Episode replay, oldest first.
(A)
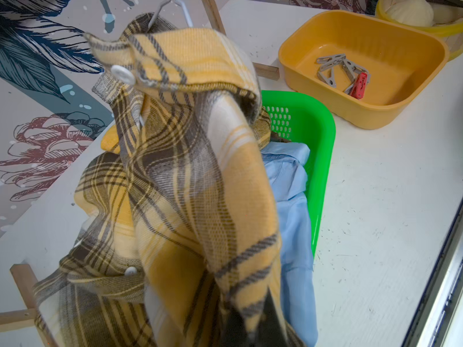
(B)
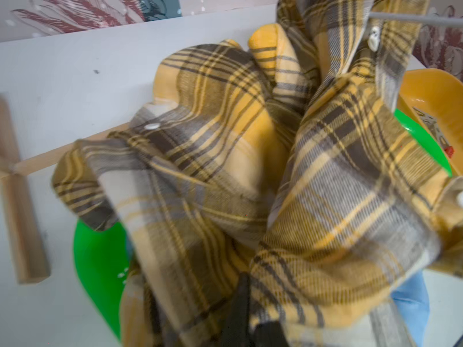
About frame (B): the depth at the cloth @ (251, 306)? ~71 millimetres
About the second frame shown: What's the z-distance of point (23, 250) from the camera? ~235 millimetres
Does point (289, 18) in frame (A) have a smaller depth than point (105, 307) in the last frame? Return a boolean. False
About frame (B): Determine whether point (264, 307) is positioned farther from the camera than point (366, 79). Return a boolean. False
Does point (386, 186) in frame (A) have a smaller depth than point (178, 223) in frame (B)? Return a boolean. False
